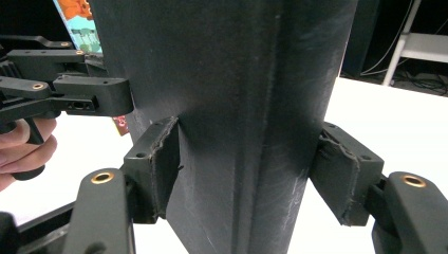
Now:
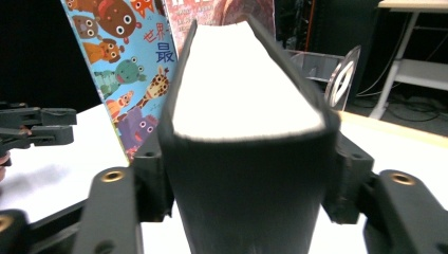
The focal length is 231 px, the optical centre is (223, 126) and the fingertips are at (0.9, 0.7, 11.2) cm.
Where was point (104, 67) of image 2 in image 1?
[81, 24]
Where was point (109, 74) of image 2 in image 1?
[88, 33]
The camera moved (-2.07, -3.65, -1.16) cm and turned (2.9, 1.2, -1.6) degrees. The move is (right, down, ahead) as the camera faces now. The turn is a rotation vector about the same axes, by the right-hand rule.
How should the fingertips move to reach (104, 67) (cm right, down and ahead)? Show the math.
In image 1: (81, 24)
Lens distortion: small
With the camera's turn undone = (81, 24) rotated by (-2.9, -1.2, 1.6) degrees = (80, 33)
Disparity in y = 33 − 67 = -34 px
Pixels from centre = 33 − 126 = -93 px
Depth = (focal length × move down − pixels from centre × move ahead) ÷ disparity = (231 × (-3.65) − (-93) × (-1.16)) ÷ (-34) = (-843.15 − 107.88) ÷ (-34) = -951.03 ÷ (-34) = 28.0 cm
Right of the camera ≈ -14.6 cm
Down from the camera ≈ -7.3 cm
From the fingertips = (right, down, depth) − fingertips = (-14.6, -7.3, 28.0) − (0.9, 0.7, 11.2) = (-15.5, -8.0, 16.8) cm
Would the fingertips close on that exact spot? no
